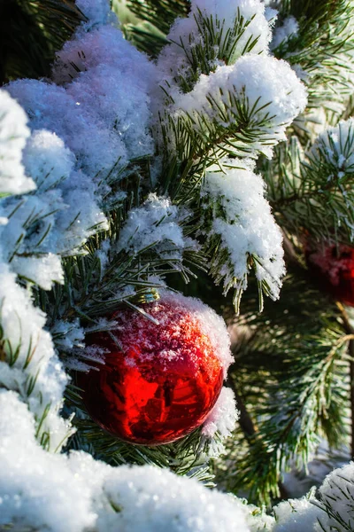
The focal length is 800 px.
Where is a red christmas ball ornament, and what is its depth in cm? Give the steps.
Pixel: (157, 371)
Edges: (104, 428), (212, 311)
Size in pixels = sqrt((212 - 104)**2 + (428 - 311)**2) = 159 px
True size ~ 8.0 cm
Distance from the camera = focal length * true size / size in pixels = 800 * 8.0 / 159 = 40.3 cm
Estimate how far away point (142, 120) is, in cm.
41.9
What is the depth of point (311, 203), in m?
0.56
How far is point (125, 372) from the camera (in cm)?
39.5
